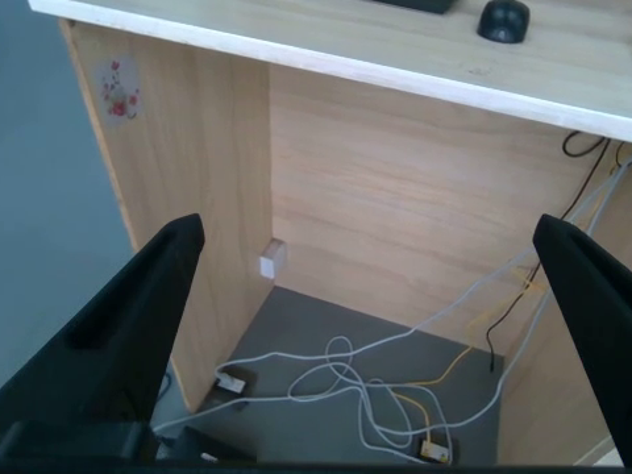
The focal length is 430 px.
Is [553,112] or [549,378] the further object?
[549,378]

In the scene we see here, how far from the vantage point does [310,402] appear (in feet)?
3.856

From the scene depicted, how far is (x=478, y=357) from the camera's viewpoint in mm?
1235

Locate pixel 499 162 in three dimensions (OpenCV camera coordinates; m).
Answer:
(0.388, -0.156, 0.900)

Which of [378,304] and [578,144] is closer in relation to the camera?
[578,144]

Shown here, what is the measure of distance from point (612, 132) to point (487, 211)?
2.241 ft

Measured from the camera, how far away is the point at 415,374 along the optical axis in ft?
3.976

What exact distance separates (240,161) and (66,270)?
81.3 cm

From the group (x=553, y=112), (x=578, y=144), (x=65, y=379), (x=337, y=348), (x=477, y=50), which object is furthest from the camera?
(x=337, y=348)

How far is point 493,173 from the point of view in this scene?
0.919 metres

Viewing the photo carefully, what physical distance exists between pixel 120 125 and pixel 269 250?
0.667 meters

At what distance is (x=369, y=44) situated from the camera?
40.1cm

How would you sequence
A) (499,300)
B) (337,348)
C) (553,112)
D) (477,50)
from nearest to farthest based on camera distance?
(553,112), (477,50), (499,300), (337,348)

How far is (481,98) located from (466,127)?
572 millimetres

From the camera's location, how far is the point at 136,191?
0.665m

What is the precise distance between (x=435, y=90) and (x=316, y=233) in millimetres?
856

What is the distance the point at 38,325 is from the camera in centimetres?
126.7

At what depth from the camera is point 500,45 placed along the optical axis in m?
0.429

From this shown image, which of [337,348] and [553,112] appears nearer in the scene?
[553,112]

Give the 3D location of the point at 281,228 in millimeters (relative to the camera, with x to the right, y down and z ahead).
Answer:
(-93, -23, 1223)

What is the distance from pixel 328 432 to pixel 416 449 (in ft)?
0.750

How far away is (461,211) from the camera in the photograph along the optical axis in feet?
3.297

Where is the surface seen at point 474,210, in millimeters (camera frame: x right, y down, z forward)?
(368, -62, 990)
